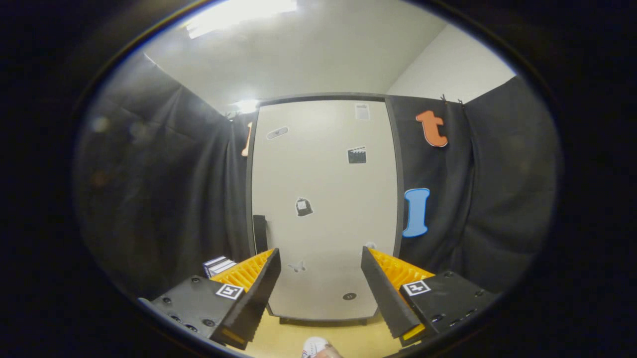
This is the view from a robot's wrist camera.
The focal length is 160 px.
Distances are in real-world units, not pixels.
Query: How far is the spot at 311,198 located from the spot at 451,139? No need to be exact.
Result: 91 cm
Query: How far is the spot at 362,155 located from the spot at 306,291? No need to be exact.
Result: 42 cm
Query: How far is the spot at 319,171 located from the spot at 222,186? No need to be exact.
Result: 87 cm
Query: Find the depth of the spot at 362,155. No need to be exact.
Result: 36 cm
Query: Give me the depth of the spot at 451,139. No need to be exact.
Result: 70 cm
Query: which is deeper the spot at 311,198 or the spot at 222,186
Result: the spot at 222,186
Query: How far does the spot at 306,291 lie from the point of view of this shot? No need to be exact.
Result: 34 cm
